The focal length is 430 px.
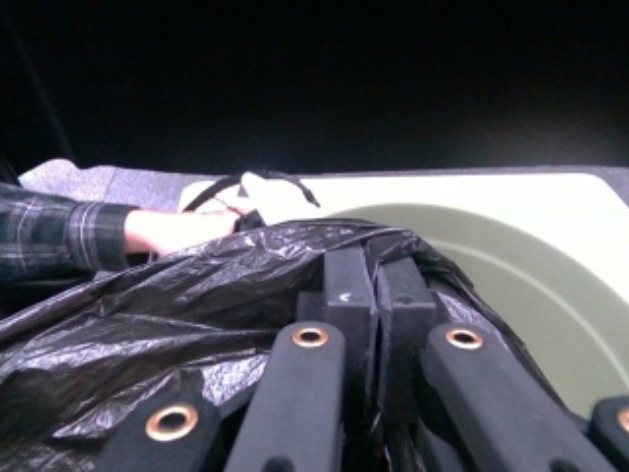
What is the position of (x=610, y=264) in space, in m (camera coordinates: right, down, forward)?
(0.345, 0.033, 0.491)

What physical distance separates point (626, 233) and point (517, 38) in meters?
0.772

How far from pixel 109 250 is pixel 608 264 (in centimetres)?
54.9

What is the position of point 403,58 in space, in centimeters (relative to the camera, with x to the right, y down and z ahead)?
(23.6, -46.8, 112.0)

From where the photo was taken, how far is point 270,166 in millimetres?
1355

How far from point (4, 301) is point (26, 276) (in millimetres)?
107

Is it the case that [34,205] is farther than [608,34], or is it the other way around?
[608,34]

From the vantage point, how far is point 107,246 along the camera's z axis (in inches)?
16.47

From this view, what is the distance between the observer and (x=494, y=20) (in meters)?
1.064

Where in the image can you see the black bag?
[146, 325]

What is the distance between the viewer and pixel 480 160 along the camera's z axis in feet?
4.454

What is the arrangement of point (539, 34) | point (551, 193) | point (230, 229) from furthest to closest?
point (539, 34)
point (551, 193)
point (230, 229)

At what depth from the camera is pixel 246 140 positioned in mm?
1290

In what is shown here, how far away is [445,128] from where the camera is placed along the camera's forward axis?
1272 mm

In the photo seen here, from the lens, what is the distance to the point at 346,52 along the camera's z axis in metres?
1.106

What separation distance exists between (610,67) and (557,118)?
0.178 metres

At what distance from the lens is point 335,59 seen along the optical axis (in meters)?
1.122

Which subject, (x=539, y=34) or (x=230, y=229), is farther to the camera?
(x=539, y=34)
